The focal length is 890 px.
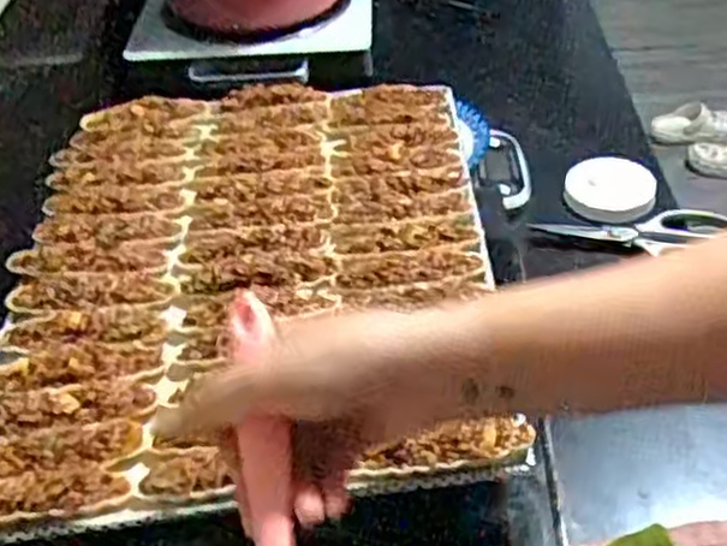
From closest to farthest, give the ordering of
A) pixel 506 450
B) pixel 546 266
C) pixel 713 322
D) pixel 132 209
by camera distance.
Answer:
pixel 713 322
pixel 506 450
pixel 132 209
pixel 546 266

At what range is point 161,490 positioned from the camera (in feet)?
1.589

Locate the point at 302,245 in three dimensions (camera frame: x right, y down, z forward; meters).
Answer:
(-0.042, -0.019, 0.644)

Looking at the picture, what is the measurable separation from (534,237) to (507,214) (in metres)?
0.036

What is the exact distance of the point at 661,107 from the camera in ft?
8.848

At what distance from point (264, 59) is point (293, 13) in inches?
6.86

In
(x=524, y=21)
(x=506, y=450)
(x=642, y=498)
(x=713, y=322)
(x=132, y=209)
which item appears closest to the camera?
(x=713, y=322)

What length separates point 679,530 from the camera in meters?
0.562

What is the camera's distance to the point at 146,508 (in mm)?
482

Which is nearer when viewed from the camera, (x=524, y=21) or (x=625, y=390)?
(x=625, y=390)

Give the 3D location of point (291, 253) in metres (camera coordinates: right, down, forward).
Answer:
(-0.049, -0.013, 0.636)

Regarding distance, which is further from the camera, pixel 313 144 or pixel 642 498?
pixel 313 144

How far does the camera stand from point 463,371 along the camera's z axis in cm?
36.7

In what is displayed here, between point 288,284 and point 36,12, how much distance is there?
0.613 metres

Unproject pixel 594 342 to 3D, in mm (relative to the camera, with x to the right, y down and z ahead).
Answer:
(98, 29, 366)

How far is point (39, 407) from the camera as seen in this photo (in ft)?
1.779

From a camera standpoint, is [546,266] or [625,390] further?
[546,266]

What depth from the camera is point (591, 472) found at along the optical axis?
606 millimetres

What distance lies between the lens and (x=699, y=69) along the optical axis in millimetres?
2701

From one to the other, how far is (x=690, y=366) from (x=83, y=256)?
0.437 metres

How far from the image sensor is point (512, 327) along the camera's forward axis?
36.8cm

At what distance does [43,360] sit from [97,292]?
6.8cm

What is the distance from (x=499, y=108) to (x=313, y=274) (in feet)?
2.870
